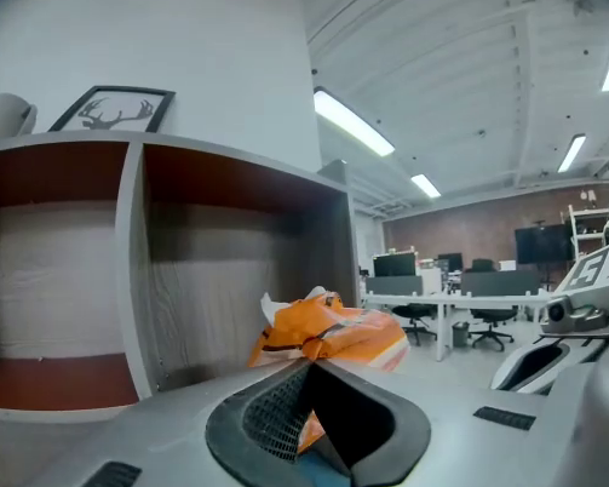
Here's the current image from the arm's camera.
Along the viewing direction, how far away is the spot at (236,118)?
~0.315 m

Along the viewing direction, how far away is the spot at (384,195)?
~4.021 m

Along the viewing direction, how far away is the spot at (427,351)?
~1.841 m

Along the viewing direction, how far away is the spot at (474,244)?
~3.270 m

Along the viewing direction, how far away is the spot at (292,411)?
~0.074 m

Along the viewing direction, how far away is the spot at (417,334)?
~2.247 m

